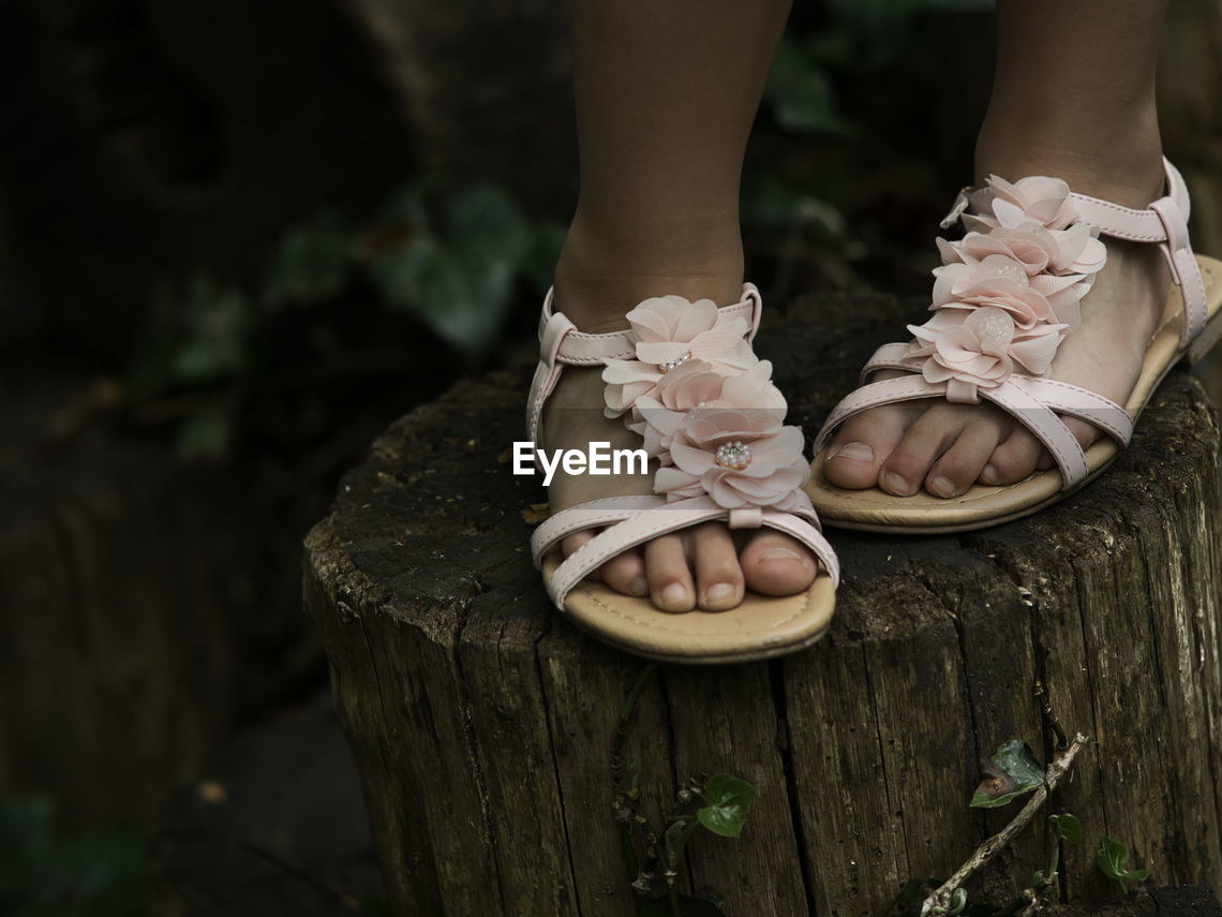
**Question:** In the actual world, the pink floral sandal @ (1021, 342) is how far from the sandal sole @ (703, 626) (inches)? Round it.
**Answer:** 5 inches

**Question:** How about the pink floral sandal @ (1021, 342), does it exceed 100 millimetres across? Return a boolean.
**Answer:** False

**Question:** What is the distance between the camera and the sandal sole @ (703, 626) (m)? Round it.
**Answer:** 0.48 metres

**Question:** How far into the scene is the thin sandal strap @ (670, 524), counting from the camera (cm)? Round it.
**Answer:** 49 centimetres

